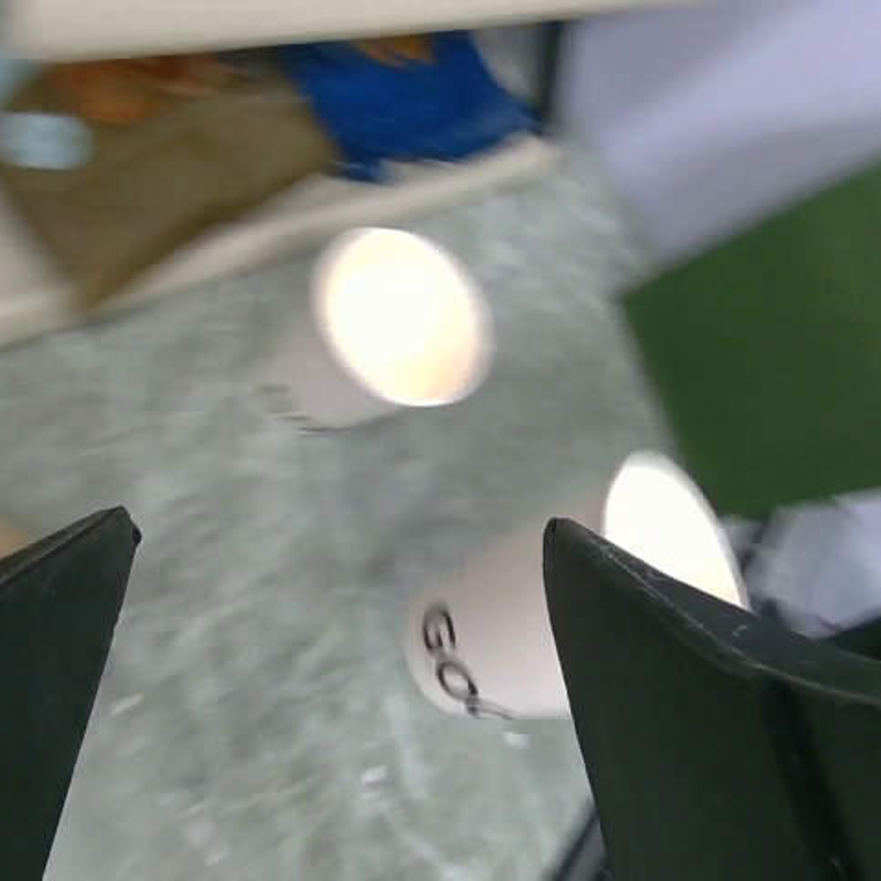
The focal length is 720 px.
From the image, the width of the cup at (391,334) is estimated at 9 cm.
